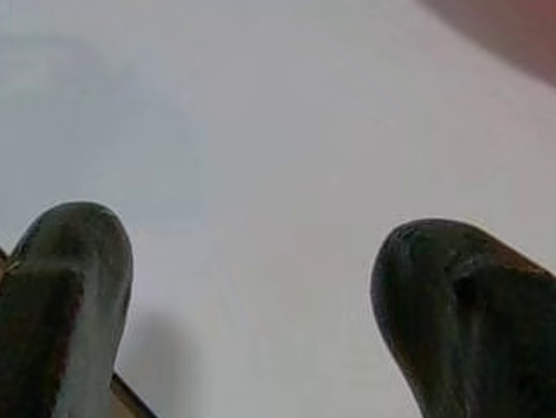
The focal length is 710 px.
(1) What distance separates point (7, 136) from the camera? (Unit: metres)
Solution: 0.197m.
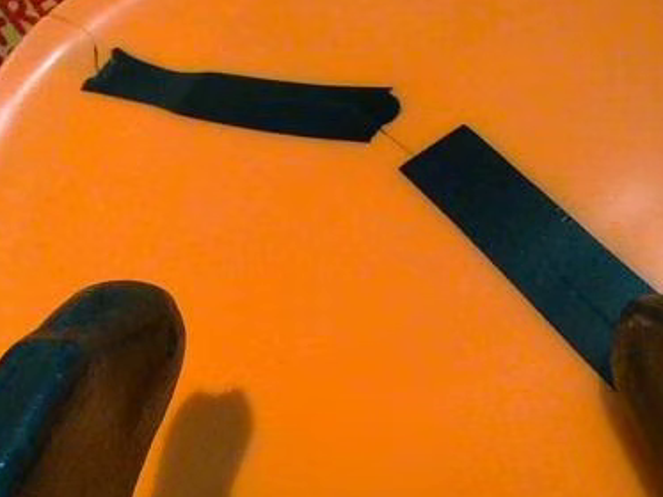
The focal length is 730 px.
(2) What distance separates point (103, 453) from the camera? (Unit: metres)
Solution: 0.079m.
